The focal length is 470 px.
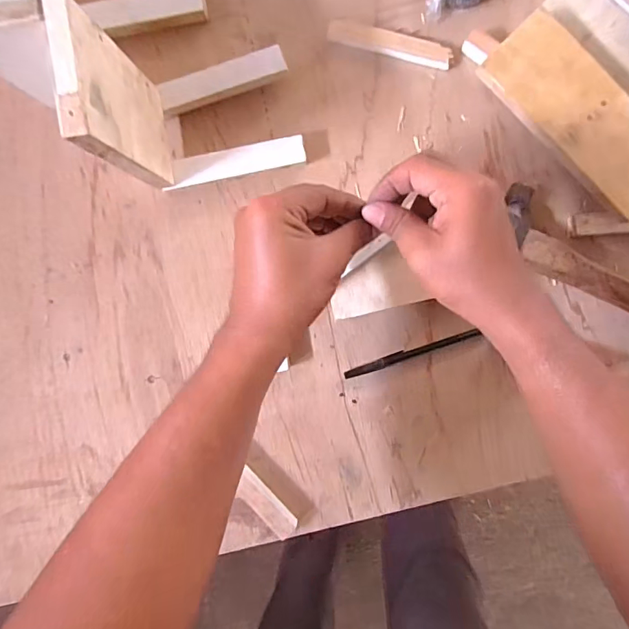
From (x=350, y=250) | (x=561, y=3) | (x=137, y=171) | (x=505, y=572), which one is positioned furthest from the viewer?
(x=505, y=572)

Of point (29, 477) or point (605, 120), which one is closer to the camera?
point (605, 120)

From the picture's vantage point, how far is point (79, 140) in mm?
306

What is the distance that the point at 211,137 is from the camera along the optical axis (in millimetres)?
461

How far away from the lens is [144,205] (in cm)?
46.0

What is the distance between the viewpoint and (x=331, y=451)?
18.09 inches

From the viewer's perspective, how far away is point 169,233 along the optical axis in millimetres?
462

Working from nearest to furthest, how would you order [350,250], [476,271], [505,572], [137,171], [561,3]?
[476,271]
[350,250]
[137,171]
[561,3]
[505,572]

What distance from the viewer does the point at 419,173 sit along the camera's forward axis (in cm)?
30.2

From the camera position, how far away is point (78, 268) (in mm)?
467

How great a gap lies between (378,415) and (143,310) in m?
0.25

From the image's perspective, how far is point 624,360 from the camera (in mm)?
430

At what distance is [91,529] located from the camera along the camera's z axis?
0.897 feet

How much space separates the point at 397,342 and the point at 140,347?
24.9cm

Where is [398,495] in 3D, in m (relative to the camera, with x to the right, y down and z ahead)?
(0.082, 0.174, 0.456)

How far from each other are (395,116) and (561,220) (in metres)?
0.20

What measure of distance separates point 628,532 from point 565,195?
12.20 inches

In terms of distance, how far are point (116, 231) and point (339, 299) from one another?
228 mm

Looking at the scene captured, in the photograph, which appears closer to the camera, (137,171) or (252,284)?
(252,284)

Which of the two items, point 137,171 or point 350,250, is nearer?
point 350,250

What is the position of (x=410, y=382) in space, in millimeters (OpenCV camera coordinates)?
(95, 66, 454)

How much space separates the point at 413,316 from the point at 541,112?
0.737ft

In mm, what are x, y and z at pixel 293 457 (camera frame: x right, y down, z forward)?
(-19, 138, 462)
